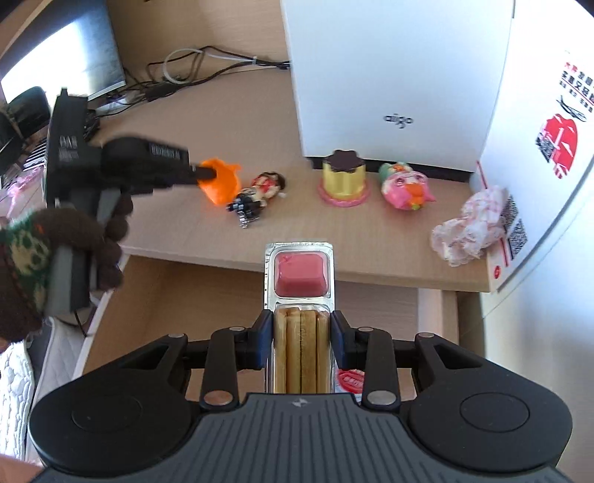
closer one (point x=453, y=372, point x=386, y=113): point x=453, y=372
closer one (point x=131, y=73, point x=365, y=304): point x=365, y=304
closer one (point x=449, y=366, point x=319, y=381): point x=449, y=366
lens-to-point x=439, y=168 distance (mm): 330
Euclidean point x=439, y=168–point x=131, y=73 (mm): 840
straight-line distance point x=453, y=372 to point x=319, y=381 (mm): 69
